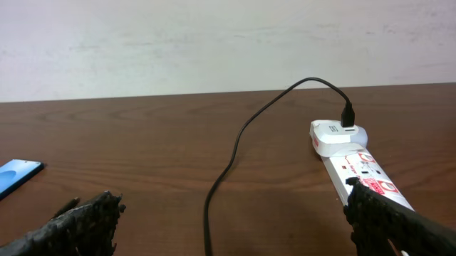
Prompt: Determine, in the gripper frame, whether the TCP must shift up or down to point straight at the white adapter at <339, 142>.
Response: Move the gripper down.

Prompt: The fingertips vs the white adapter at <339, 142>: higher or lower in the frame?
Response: The fingertips are lower in the frame.

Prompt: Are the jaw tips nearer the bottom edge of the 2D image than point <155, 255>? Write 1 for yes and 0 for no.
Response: 0.

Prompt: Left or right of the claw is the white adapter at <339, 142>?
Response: Right, judging by the image.

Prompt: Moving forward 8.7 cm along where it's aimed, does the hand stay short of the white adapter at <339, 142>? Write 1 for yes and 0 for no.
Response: 1

